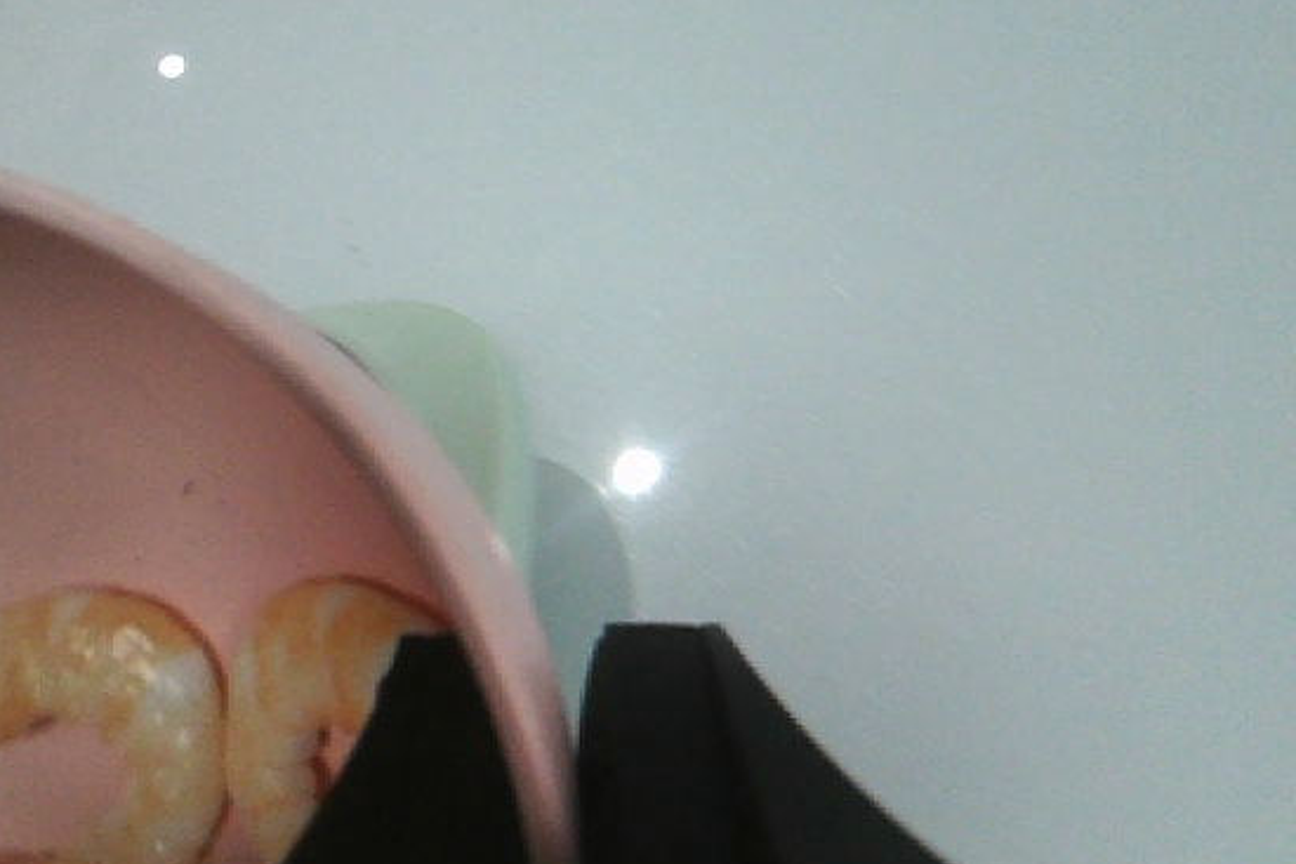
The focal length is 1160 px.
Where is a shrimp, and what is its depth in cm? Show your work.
Position in the image: (319, 653)
Edge pixels: (231, 795), (373, 587)
Size in the image = sqrt((373 - 231)^2 + (795 - 587)^2) = 252 px
Real size: about 3.3 cm
Depth = focal length * real size / size in the image = 1160 * 3.3 / 252 = 15.2 cm
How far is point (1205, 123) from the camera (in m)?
0.361
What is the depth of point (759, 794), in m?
0.081
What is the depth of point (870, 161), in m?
0.395
